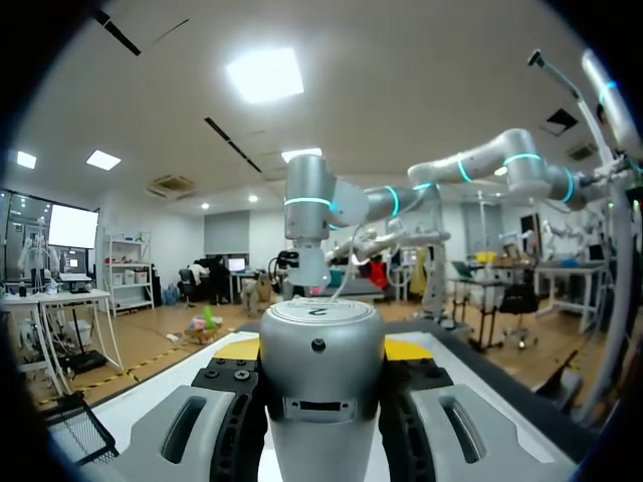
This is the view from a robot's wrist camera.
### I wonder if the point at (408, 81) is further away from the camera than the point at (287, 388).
Yes

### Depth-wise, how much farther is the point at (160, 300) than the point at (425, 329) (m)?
3.11 metres

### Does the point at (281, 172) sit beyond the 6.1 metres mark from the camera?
No

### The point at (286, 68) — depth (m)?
1.31 metres

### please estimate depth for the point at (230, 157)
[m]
2.84 metres

